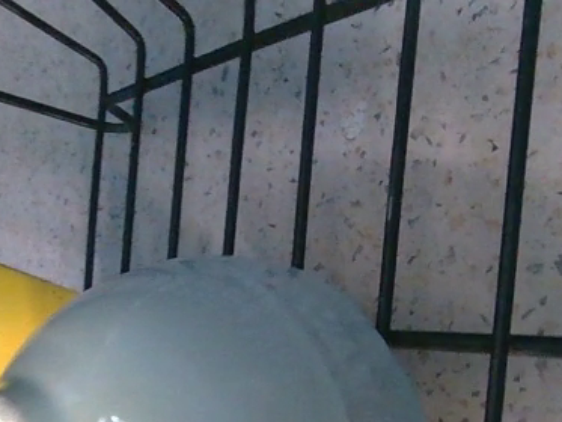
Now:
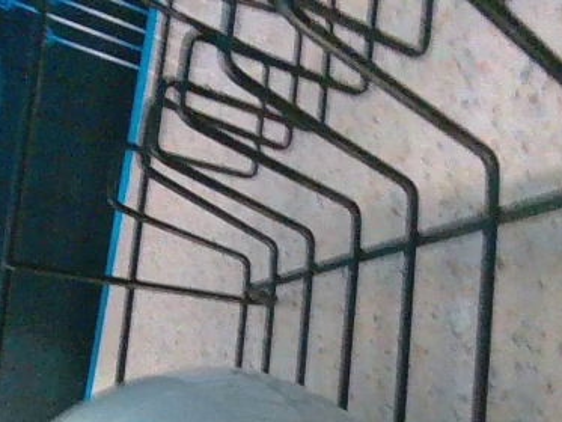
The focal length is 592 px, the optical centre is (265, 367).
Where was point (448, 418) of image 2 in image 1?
[339, 227]
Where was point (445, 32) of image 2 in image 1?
out of view
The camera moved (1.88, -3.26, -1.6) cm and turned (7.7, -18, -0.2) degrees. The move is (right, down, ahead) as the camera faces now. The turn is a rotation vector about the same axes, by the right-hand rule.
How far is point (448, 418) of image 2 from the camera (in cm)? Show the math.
Match in image 1: (339, 227)
Lens distortion: small
Corrected for the turn = (339, 227) rotated by (-7.7, 18, 0.2) degrees = (539, 301)
Shift in y = 301 - 418 = -117 px
Pixels from centre = 301 - 367 = -66 px
Depth = (focal length * move down - pixels from centre * move ahead) / shift = (592 * (-3.26) - (-66) * (-1.6)) / (-117) = (-1929.92 - 105.6) / (-117) = -2035.52 / (-117) = 17.4 cm
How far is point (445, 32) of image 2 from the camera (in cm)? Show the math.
Match in image 1: out of view, so can't triangulate
Depth by eye ≈ 19.4 cm
